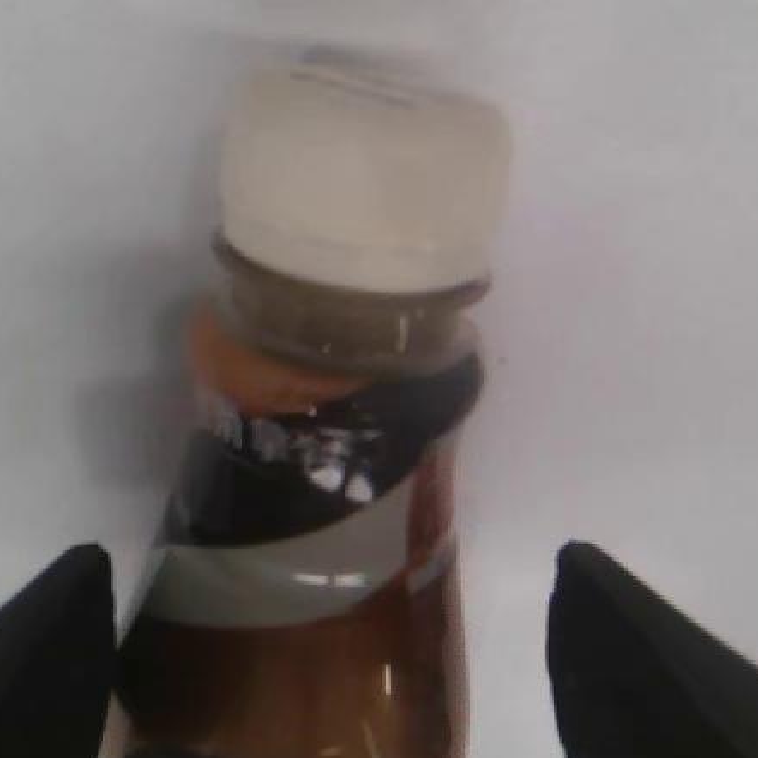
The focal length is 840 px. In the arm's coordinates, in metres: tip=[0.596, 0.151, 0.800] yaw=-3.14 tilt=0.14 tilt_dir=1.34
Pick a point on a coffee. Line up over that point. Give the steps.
Coffee: at (318, 513)
Where the gripper would land: (335, 605)
Error right in the picture: about -0.002 m
Error up in the picture: about 0.025 m
Picture right, in the arm's axes = (cos(yaw), sin(yaw)) = (cos(-3.14), sin(-3.14)) = (-1.000, -0.002)
Picture up, in the arm's axes = (-sin(yaw), cos(yaw)) = (0.002, -1.000)
Move = error right * picture right + error up * picture up = -0.002 * (-1.000, -0.002) + 0.025 * (0.002, -1.000) = (0.002, -0.025) m
New position = tip + move = (0.596, 0.151) + (0.002, -0.025) = (0.598, 0.126) m
Distance to move = sqrt(0.002^2 + (-0.025)^2) = 0.025 m
Lined up already (within 0.02 m)? 0.025 >= 0.02, so no
